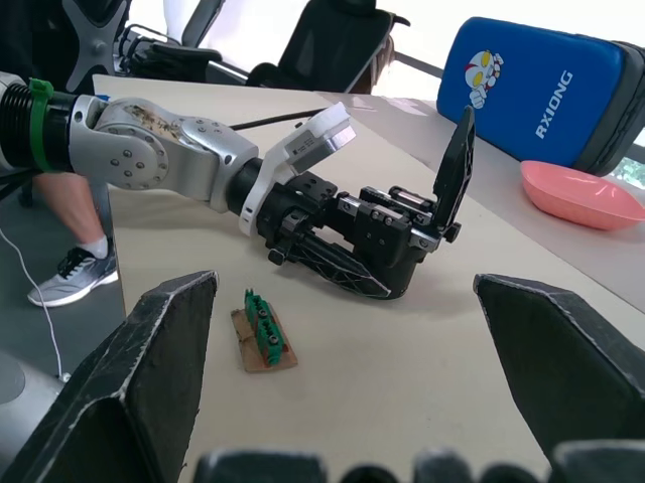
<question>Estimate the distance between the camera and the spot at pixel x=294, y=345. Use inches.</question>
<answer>9.5</answer>
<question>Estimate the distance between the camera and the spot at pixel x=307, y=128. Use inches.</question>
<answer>10.1</answer>
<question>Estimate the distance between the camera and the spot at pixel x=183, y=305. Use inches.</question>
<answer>3.2</answer>
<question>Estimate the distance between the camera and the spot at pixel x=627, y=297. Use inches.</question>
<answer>14.2</answer>
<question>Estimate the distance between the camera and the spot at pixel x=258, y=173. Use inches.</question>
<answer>11.5</answer>
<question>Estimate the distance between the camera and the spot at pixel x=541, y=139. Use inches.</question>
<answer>23.9</answer>
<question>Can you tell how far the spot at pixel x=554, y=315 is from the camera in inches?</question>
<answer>2.9</answer>
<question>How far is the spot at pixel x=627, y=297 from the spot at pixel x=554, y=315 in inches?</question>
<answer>14.5</answer>
